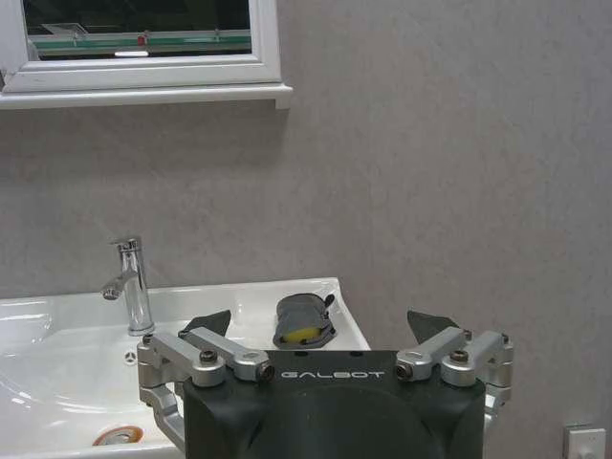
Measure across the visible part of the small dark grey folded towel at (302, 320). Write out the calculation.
Real size ≈ 9.7 cm
Edge pixels: (276, 320), (331, 320)
Size in pixels = 331 − 276 = 55 px
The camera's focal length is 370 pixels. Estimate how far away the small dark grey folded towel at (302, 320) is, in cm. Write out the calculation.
Distance from the camera = focal length × real size ÷ size in pixels = 370 × 9.7 ÷ 55 = 65.3 cm
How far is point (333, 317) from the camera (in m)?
0.69
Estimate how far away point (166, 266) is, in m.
0.79
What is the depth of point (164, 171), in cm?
77.3
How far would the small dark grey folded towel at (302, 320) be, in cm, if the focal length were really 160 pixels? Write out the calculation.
Distance from the camera = focal length × real size ÷ size in pixels = 160 × 9.7 ÷ 55 = 28.2 cm
